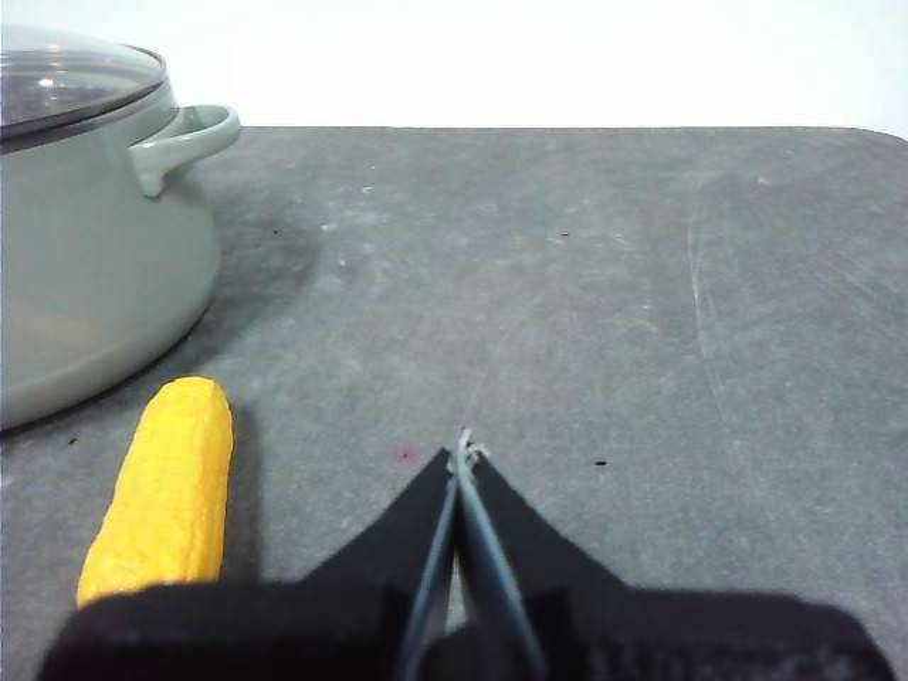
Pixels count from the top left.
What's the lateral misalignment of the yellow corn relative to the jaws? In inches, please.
4in left.
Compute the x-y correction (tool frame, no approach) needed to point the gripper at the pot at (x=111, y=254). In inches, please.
6in left, 0in up.
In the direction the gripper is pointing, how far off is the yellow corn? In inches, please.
About 2in.
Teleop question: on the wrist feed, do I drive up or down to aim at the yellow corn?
Down.
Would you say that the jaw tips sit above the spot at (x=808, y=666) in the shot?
Yes.
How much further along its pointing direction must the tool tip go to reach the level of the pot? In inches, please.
About 7in.
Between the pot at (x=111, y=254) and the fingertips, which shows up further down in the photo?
The fingertips.
